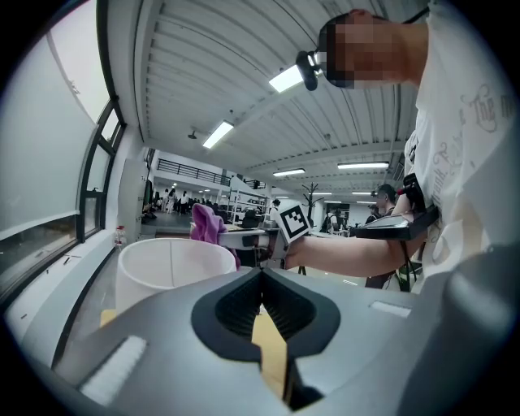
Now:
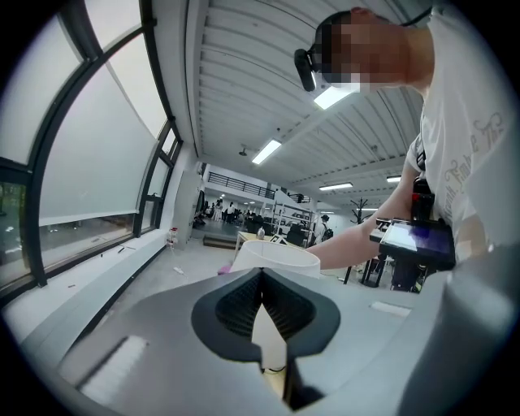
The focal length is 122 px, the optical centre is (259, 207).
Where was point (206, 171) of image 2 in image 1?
[155, 158]
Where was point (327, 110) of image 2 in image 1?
[282, 94]
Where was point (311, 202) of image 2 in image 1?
[266, 188]
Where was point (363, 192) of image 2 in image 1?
[315, 177]
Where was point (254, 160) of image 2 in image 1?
[205, 144]
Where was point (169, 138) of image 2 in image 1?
[110, 121]
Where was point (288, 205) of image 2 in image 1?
[244, 191]
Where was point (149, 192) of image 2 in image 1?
[89, 188]
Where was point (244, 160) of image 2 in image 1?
[195, 144]
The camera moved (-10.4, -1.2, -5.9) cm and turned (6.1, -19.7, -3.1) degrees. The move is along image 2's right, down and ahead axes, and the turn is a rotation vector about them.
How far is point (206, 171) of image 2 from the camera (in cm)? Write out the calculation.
In image 1: (155, 158)
Lens distortion: too large to triangulate
Estimated depth ≈ 454.4 cm
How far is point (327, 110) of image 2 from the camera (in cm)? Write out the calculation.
In image 1: (282, 94)
Lens distortion: too large to triangulate
Estimated depth ≈ 128.8 cm
